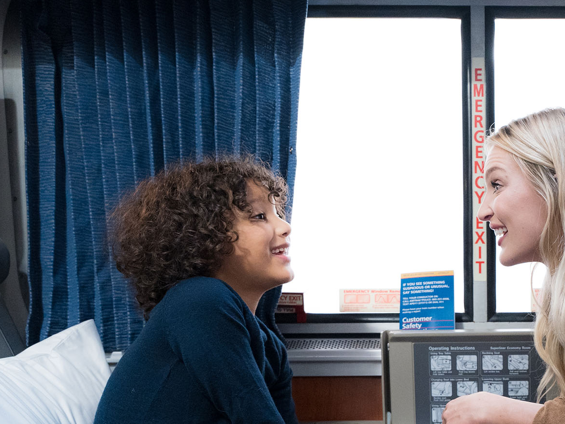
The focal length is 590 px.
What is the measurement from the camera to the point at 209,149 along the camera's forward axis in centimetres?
193

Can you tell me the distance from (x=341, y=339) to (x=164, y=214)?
98 centimetres

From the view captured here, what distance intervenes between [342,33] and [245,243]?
118 cm

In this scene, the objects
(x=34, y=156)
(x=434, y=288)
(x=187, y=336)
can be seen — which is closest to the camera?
(x=187, y=336)

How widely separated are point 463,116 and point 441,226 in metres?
0.40

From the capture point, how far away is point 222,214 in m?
1.27

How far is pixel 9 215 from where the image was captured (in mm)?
2114

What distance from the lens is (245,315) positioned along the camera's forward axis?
117 cm

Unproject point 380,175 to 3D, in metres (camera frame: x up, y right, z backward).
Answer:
(0.13, 0.36, -2.14)

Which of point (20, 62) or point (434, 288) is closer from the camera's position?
point (434, 288)

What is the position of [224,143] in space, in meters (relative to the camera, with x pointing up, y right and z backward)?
(0.22, -0.18, -1.92)

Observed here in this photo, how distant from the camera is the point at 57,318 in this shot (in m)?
1.99

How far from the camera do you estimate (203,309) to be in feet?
3.63

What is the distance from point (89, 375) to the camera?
1.47 meters

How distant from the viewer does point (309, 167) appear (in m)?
2.15

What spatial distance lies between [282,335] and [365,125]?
0.81 metres

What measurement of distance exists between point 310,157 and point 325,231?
0.90 feet

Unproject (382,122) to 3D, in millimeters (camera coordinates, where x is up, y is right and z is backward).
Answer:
(326, 366, -2146)

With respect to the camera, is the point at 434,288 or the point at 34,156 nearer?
the point at 434,288

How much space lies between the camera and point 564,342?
3.46 feet

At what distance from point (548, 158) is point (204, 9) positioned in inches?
49.9

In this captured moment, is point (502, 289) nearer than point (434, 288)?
No

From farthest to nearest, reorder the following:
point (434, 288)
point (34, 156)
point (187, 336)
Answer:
point (34, 156) → point (434, 288) → point (187, 336)
